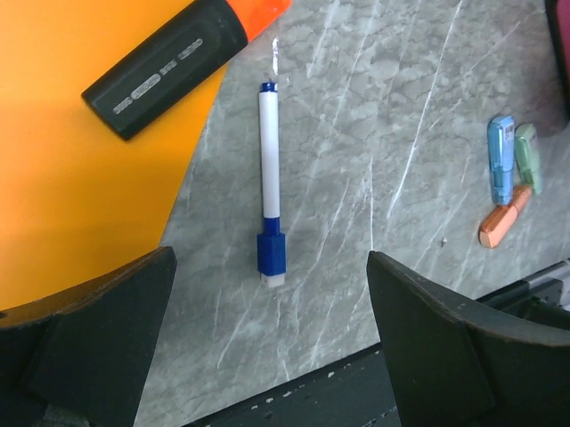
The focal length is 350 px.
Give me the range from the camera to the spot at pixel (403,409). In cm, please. 10.4 centimetres
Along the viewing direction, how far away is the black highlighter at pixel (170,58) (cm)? 14.4 centimetres
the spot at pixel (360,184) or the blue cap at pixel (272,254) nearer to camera the blue cap at pixel (272,254)
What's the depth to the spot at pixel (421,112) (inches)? 10.2 inches
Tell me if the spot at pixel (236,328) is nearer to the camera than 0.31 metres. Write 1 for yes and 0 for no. 1
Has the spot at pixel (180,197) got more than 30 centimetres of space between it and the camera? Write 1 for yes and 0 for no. 0
